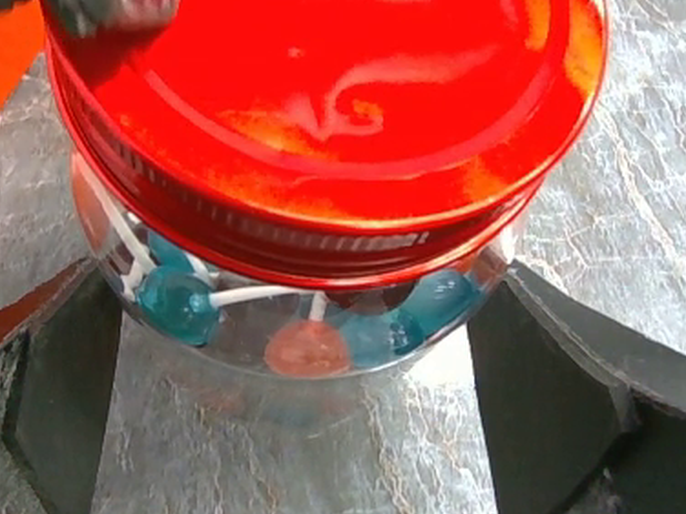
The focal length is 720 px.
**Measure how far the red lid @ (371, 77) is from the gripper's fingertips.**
About 8 cm.

